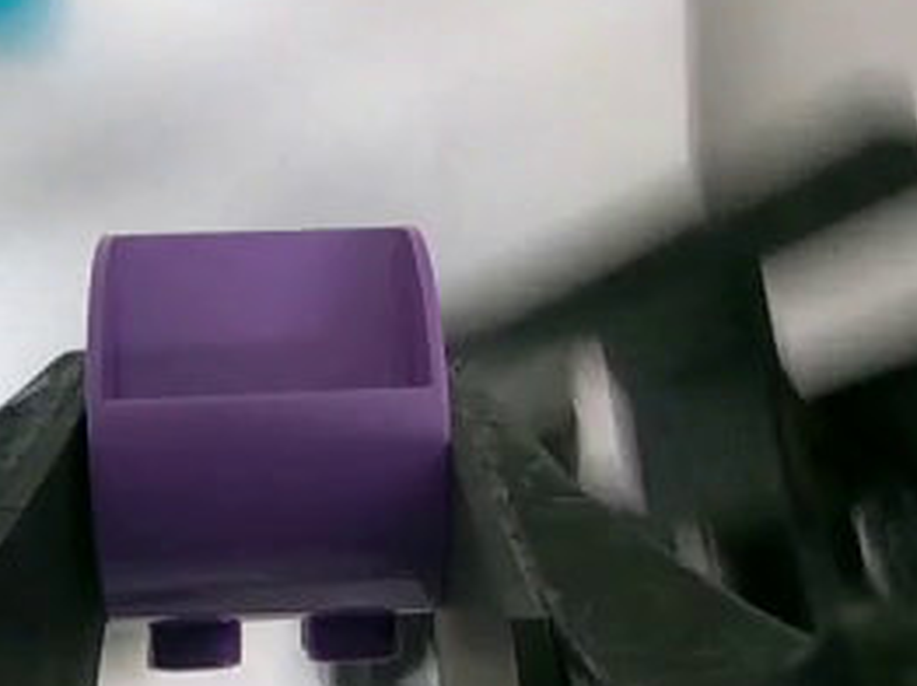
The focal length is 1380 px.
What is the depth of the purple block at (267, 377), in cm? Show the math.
Actual span ≈ 3.7 cm
Edges: (263, 235), (275, 613)
Span in pixels = sqrt((275 - 263)^2 + (613 - 235)^2) = 378 px
Depth = focal length * actual span / span in pixels = 1380 * 3.7 / 378 = 13.5 cm
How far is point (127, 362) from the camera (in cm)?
13.3
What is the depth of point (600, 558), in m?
0.092
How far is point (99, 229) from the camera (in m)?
0.508
